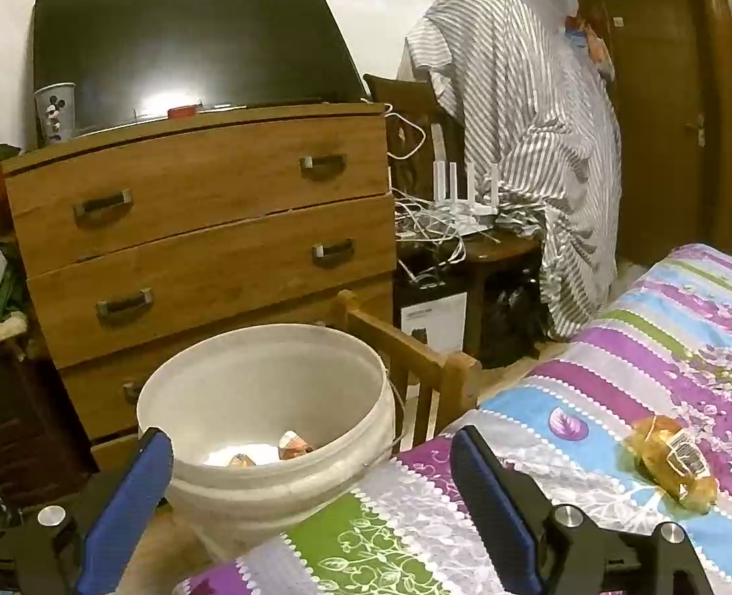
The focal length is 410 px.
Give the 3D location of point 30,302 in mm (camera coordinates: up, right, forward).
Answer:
(2, -613, 570)

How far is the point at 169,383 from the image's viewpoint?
38.9 centimetres

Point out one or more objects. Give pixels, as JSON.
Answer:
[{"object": "yellow plastic wrapper", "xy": [673, 463]}]

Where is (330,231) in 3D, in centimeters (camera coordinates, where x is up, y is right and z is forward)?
(13.8, -7.2, 84.3)

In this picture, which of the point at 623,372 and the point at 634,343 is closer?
the point at 623,372

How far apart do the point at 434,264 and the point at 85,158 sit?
2.835 feet

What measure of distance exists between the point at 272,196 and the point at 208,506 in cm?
60.5

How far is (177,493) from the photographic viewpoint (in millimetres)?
275

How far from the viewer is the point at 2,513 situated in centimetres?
52.9

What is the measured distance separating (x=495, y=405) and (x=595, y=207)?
4.758 ft

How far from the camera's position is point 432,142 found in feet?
4.56

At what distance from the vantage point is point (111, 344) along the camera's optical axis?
63.2 centimetres

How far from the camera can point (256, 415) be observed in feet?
1.61

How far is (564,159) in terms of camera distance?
1.24 metres

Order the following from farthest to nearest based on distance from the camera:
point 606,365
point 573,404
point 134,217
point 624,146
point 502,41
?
point 624,146, point 502,41, point 134,217, point 606,365, point 573,404

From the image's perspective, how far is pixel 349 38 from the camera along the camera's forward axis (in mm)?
1171

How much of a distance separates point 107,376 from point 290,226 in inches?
18.23

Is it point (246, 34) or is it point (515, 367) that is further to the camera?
point (515, 367)
